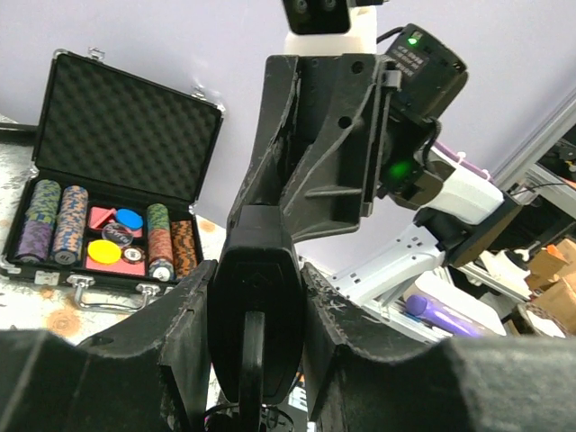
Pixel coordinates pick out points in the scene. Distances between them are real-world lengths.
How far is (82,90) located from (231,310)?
0.654m

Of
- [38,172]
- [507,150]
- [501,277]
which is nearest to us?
[38,172]

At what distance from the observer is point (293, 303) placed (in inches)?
4.46

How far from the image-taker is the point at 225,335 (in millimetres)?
113

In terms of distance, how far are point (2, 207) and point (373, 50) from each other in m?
0.620

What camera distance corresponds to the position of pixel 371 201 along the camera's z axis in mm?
247

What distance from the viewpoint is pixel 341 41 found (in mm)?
246

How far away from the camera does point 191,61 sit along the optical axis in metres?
0.714

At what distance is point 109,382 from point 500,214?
0.557 meters

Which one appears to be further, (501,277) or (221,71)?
(501,277)

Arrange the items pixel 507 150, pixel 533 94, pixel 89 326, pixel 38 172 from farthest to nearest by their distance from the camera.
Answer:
pixel 507 150
pixel 533 94
pixel 38 172
pixel 89 326

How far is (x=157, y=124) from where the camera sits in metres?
0.697

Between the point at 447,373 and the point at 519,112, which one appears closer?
the point at 447,373

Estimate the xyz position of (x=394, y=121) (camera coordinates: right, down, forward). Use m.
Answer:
(0.086, -0.077, 0.322)

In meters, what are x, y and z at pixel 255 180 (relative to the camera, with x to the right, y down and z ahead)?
(-0.018, -0.018, 0.202)

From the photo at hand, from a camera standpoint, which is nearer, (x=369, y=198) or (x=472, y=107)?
(x=369, y=198)

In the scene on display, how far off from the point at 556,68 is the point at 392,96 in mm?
552

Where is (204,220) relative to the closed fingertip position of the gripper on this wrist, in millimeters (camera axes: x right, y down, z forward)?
(-169, -9, 682)

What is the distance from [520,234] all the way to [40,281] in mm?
1130

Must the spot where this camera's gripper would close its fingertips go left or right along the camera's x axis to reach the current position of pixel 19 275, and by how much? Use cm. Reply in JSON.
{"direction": "left", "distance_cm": 34.9}

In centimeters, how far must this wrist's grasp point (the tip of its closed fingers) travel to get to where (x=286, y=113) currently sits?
11.0

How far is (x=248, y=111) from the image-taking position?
754 mm

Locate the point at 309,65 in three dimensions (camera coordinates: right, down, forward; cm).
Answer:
(1.2, -9.1, 23.6)

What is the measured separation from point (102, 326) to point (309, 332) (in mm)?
507

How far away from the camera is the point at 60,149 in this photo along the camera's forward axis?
0.642 metres

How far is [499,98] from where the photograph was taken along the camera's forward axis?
70.1 centimetres

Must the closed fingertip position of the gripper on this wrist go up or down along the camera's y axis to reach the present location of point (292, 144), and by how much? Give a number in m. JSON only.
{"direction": "up", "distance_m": 0.063}
